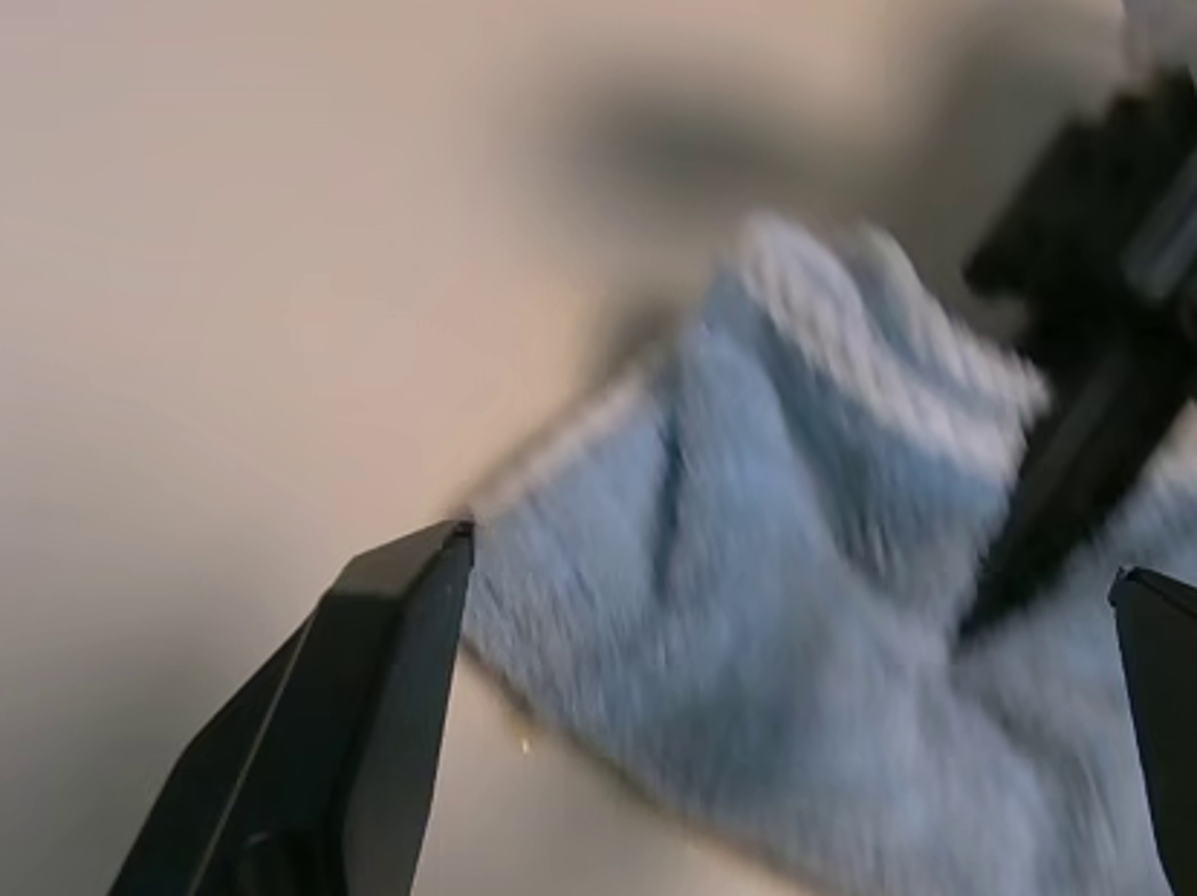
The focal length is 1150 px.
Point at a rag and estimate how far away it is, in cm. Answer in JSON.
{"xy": [787, 645], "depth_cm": 20.5}
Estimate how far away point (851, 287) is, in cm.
21.2
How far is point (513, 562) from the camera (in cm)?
20.3
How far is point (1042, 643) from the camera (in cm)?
21.5
